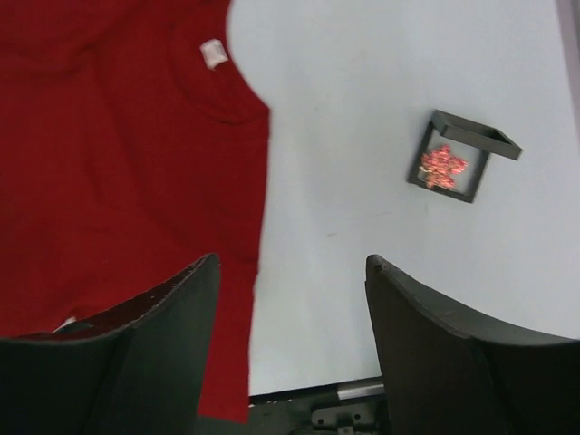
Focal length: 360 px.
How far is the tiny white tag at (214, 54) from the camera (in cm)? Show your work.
Actual size ≈ 2.8 cm
Edge pixels: (208, 40), (219, 64)
Size in pixels = √((219 − 208)² + (64 − 40)²) = 26 px
Depth = focal length × actual size ÷ size in pixels = 360 × 2.8 ÷ 26 = 38.8 cm
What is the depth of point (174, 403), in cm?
9.3
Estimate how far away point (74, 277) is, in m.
0.402
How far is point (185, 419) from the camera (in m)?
0.102
